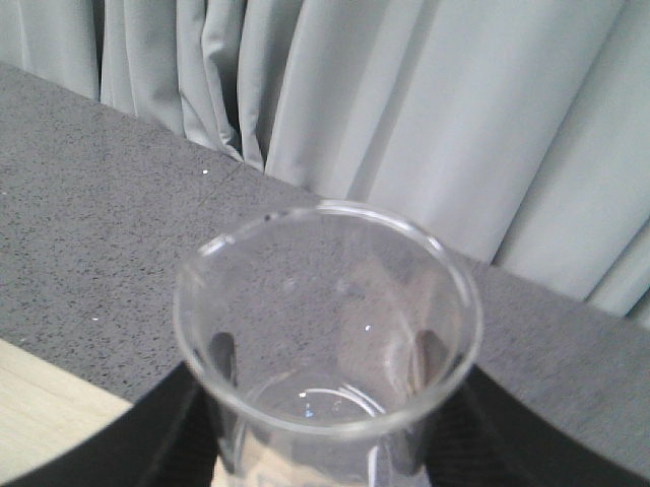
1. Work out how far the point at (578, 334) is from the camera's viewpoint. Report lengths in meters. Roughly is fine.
Somewhere near 0.53 m.
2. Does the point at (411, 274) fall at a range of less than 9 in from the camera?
Yes.
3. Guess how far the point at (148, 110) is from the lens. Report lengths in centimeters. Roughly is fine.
It's about 61 cm away.
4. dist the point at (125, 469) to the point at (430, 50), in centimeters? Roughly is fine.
I'd say 50 cm.
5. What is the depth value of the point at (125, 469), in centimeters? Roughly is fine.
Roughly 7 cm.
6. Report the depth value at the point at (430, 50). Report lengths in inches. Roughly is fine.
The camera is 20 in from the point at (430, 50).
